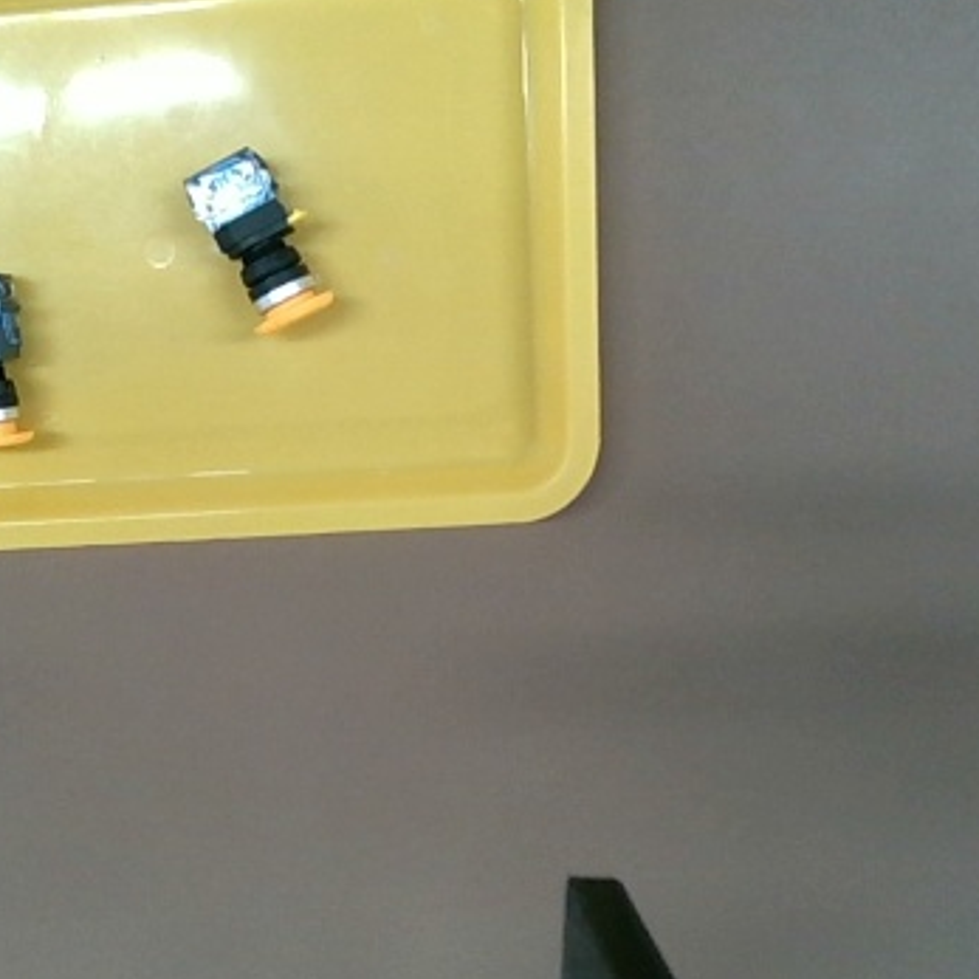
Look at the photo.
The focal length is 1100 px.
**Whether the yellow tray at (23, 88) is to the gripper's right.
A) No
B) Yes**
A)

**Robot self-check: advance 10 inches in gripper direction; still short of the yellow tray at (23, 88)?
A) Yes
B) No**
A)

